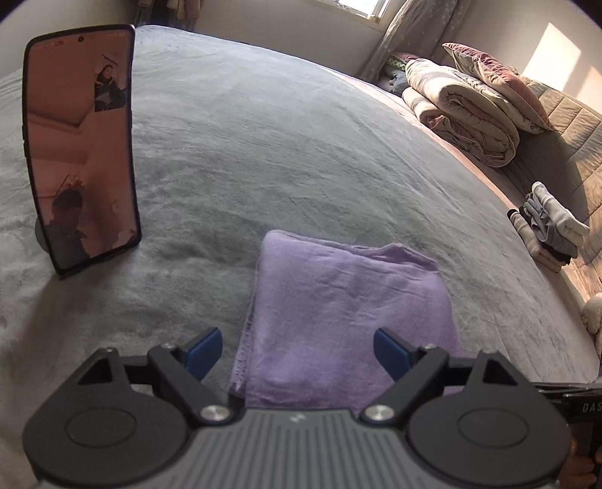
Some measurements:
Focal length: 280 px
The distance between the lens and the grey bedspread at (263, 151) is 345 mm.
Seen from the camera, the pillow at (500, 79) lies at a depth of 755 mm.
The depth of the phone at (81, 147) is 127 mm.
